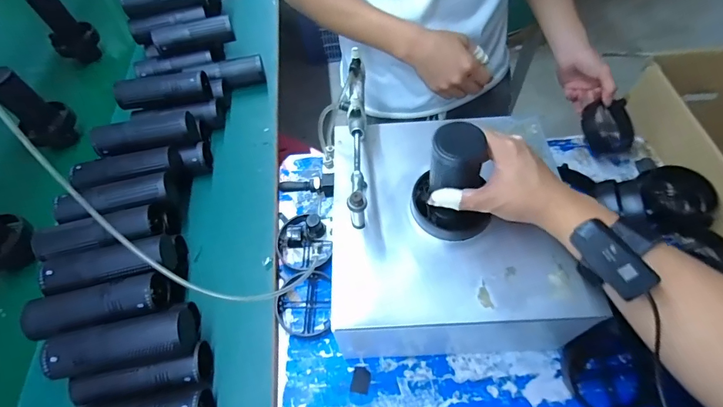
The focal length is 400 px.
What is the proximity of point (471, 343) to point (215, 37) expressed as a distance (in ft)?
2.58

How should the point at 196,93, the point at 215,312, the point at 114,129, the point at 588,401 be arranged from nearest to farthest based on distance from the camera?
the point at 588,401
the point at 215,312
the point at 114,129
the point at 196,93

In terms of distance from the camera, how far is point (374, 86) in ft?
2.35

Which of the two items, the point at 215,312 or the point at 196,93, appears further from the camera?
the point at 196,93

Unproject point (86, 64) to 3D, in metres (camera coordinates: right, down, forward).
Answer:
(-0.693, -0.350, 0.996)

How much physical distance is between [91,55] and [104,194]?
1.880ft

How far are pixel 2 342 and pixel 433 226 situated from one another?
33.60 inches

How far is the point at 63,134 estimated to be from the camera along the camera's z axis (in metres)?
0.79

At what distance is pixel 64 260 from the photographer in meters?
0.55

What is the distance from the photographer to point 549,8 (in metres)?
0.69

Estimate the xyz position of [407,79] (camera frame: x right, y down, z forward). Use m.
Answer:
(0.081, -0.219, 0.700)

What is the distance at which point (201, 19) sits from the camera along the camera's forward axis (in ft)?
2.78

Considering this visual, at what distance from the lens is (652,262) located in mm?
349

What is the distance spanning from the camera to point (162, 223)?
0.62 meters

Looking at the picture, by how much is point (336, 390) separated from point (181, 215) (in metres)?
0.39

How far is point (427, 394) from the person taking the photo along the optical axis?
1.754ft

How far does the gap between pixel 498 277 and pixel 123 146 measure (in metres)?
0.62

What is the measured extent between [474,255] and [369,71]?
0.40 m

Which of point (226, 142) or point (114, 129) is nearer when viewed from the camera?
point (114, 129)

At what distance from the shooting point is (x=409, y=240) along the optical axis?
48.1cm

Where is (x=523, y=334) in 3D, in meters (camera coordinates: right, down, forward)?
(0.232, 0.188, 0.565)

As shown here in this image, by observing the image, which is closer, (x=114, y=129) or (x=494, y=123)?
(x=494, y=123)

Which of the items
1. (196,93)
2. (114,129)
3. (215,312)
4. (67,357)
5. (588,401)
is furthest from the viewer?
(196,93)
